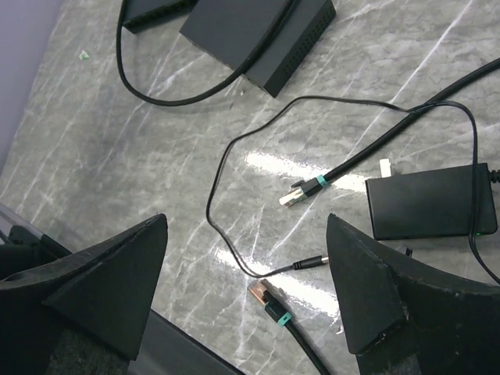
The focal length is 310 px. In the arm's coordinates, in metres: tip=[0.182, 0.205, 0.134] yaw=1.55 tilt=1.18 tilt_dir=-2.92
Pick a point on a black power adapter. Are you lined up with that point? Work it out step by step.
Black power adapter: at (423, 205)
Spot straight below the gripper: (328, 239)
Error right in the picture ~ 0.074 m
Error up in the picture ~ 0.018 m
Picture right, in the arm's axes = (cos(yaw), sin(yaw)) = (cos(1.55), sin(1.55)) = (0.021, 1.000)
Picture up, in the arm's axes = (-sin(yaw), cos(yaw)) = (-1.000, 0.021)
Move = error right * picture right + error up * picture up = 0.074 * (0.021, 1.000) + 0.018 * (-1.000, 0.021) = (-0.016, 0.074) m
New position = tip + move = (0.182, 0.205) + (-0.016, 0.074) = (0.166, 0.279) m
Length of the move = sqrt((-0.016)**2 + 0.074**2) = 0.076 m
Lined up (within 0.02 m)? 0.076 >= 0.02, so no
